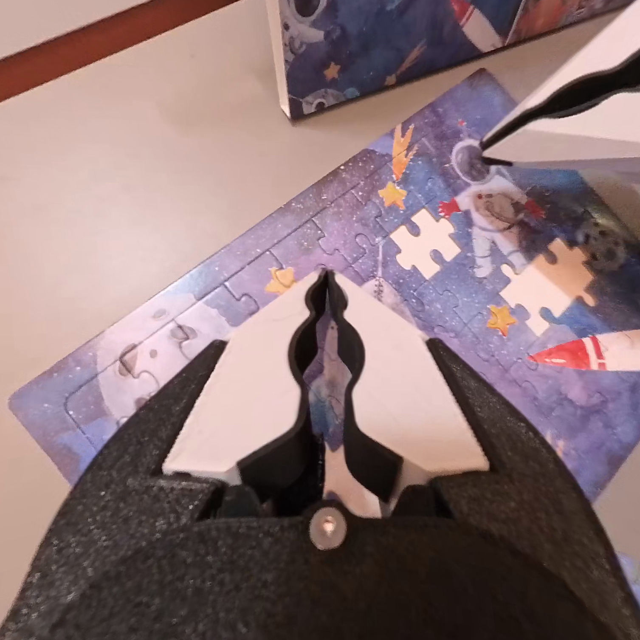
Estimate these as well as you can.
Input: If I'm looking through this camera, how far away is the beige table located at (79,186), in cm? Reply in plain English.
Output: From the viewpoint of this photo, the beige table located at (79,186) is 16.1 cm away.
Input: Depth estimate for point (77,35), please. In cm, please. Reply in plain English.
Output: Measured from the camera, point (77,35) is 17.2 cm away.
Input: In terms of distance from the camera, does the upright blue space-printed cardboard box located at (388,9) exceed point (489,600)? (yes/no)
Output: Yes.
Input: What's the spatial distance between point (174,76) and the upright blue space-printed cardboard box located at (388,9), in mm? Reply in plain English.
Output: Straight-line distance, point (174,76) to the upright blue space-printed cardboard box located at (388,9): 111 mm.
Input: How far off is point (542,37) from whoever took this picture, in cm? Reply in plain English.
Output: Looking through the camera, point (542,37) is about 21.2 cm away.
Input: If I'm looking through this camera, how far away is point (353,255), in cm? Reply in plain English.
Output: The estimated depth of point (353,255) from the camera is 17.3 cm.
